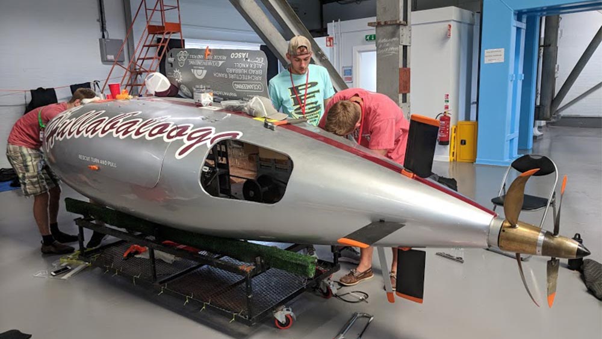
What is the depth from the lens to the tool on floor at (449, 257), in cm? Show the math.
Edge pixels: (435, 252), (464, 261)
Real size parallel to the image plane ~ 25.0 cm
Size in pixels = sqrt((464 - 435)**2 + (261 - 252)**2) = 30 px
Focal length ~ 450 px
Depth = focal length * real size / size in pixels = 450 * 25.0 / 30 = 375.0 cm
